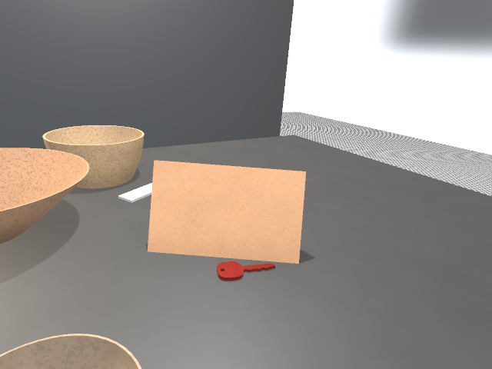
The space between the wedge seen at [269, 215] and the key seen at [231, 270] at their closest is 0.008 meters.
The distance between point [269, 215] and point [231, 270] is 0.068 meters.
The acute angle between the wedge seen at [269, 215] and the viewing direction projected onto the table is 89 deg.
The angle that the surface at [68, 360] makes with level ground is 64 deg.
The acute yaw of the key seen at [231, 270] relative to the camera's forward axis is 75 deg.
